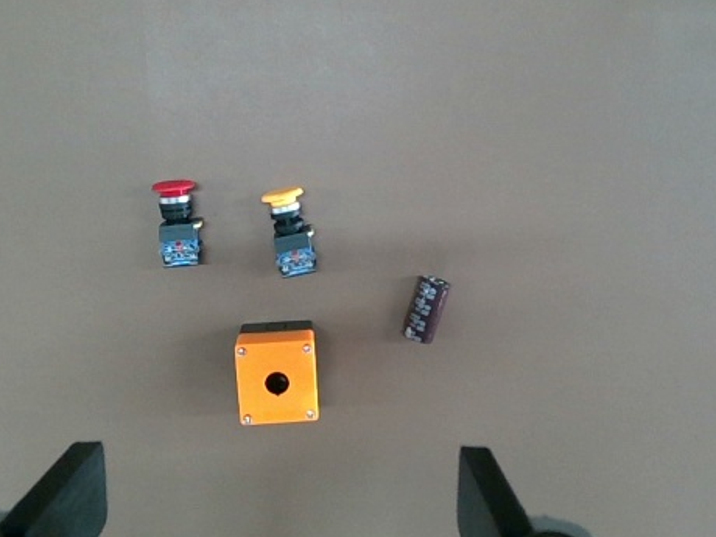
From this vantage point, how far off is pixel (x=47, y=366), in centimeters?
About 58.8 cm from the camera.
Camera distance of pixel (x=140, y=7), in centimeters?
The camera is 52.0 cm from pixel (x=140, y=7).
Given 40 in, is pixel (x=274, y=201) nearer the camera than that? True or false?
true
